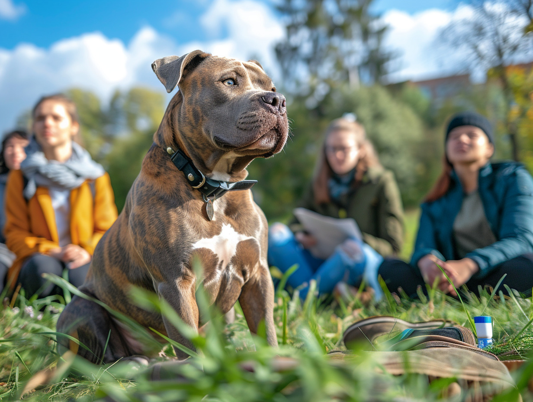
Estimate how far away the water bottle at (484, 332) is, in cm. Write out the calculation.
Edge pixels: (481, 315), (484, 347)
Actual size ≈ 12.9 cm
Size in pixels = √((484 - 481)² + (347 - 315)²) = 32 px
Focal length ≈ 400 px
Distance from the camera = focal length · actual size / size in pixels = 400 · 12.9 / 32 = 161.2 cm
